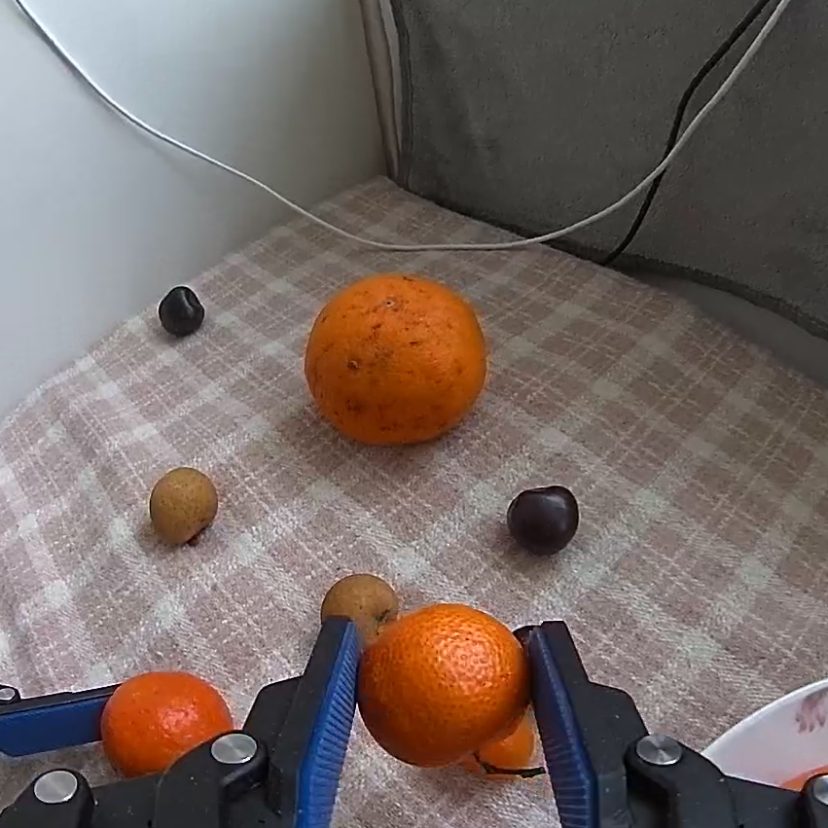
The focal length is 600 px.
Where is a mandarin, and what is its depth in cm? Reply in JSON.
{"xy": [443, 682], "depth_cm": 10.9}
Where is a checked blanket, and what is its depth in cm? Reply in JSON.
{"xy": [726, 473], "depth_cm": 22.2}
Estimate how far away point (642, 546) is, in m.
0.21
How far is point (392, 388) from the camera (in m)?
0.21
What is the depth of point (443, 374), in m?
0.21
